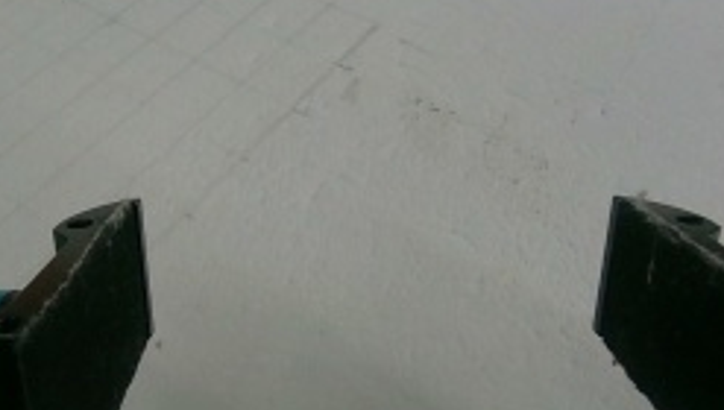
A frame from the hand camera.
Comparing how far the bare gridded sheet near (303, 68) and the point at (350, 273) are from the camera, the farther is the bare gridded sheet near (303, 68).
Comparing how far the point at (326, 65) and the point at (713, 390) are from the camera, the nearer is the point at (713, 390).
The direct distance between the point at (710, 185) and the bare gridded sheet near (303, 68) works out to 0.121 m.
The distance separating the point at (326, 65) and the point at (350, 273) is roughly 0.077 m.
